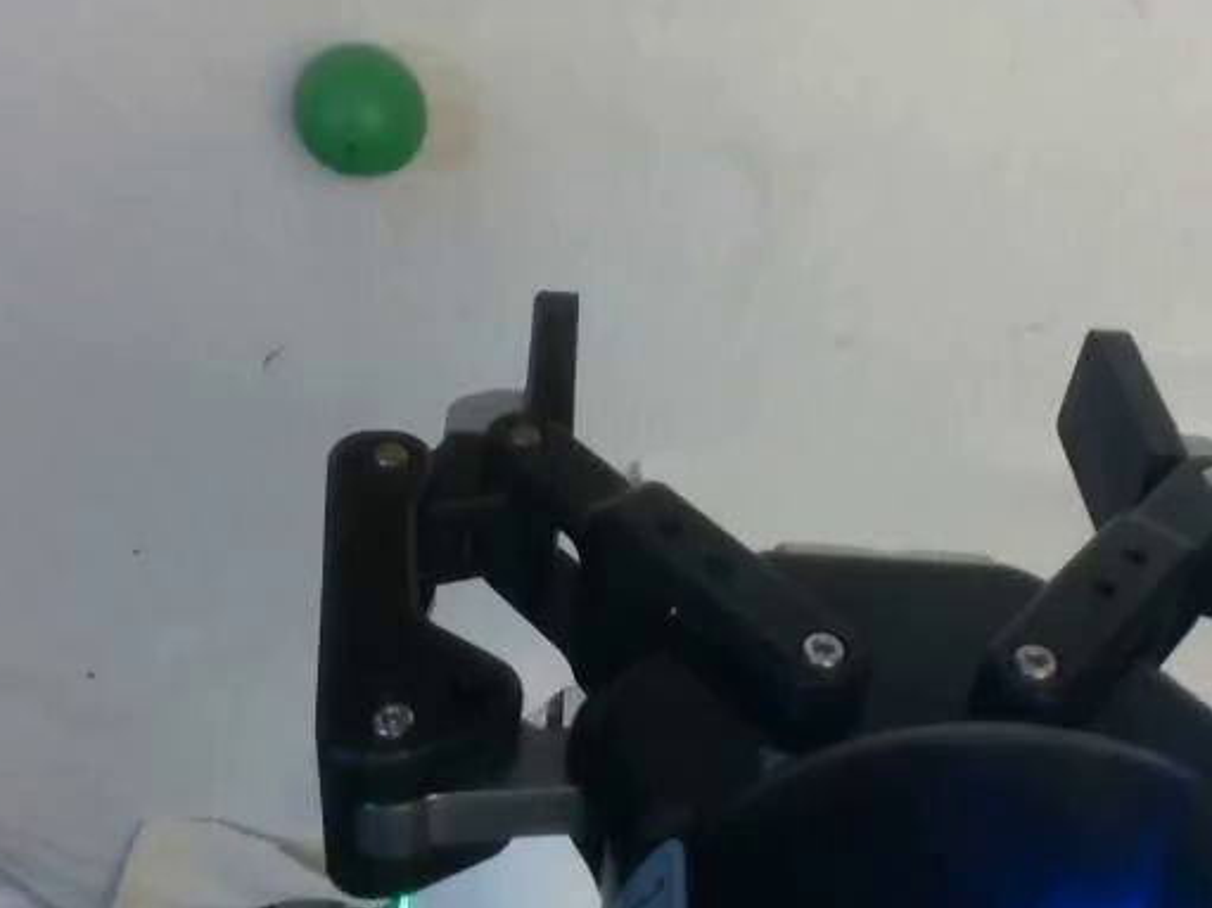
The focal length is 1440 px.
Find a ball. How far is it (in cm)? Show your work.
Location: (359, 107)
Edges: (292, 110), (428, 110)
Size in the image = 428 − 292 = 136 px
Physical size ≈ 4.4 cm
Depth = focal length × physical size ÷ size in the image = 1440 × 4.4 ÷ 136 = 46.6 cm
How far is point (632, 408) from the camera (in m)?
0.60
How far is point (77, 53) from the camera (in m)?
0.49
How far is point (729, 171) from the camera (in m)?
0.53
